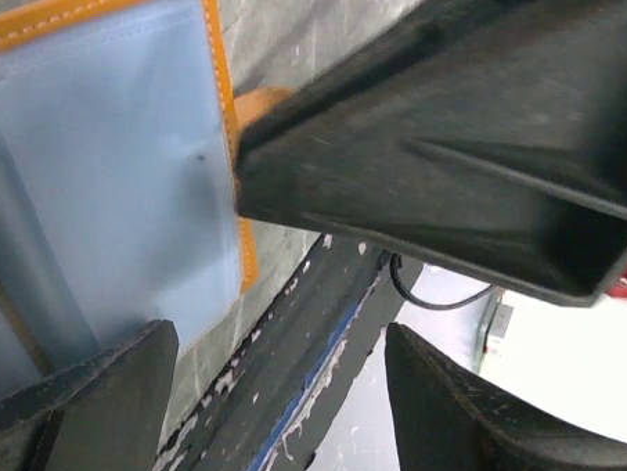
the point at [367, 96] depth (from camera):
4.2 in
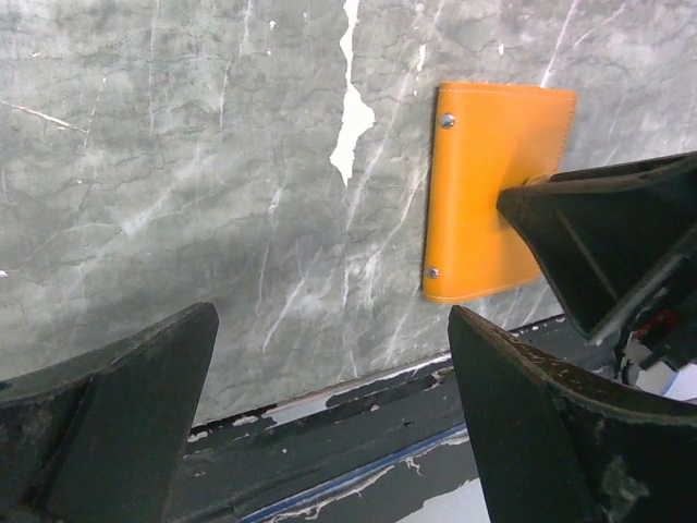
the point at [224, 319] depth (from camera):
7.0 in
